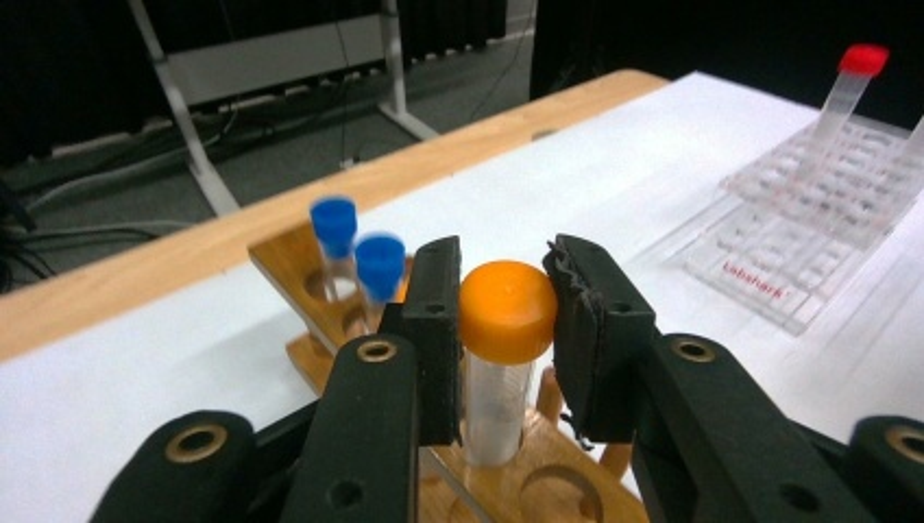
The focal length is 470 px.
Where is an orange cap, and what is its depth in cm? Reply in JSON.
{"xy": [508, 306], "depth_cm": 8.4}
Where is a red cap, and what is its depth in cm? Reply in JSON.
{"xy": [864, 59], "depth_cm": 28.5}
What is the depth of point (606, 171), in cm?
42.5
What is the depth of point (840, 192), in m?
0.28
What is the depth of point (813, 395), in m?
0.25
